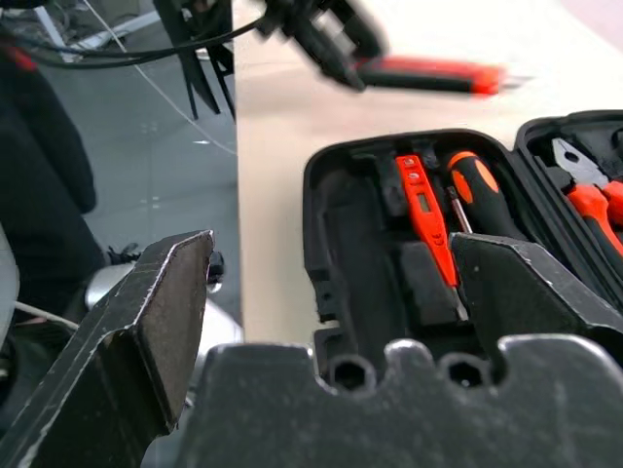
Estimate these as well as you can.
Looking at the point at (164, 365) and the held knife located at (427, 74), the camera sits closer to the point at (164, 365).
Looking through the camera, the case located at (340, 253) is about 24 cm away.
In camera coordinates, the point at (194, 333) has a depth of 8 cm.
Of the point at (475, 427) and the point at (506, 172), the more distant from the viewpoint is the point at (506, 172).
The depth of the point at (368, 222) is 26 cm.
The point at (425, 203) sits 25 cm from the camera.
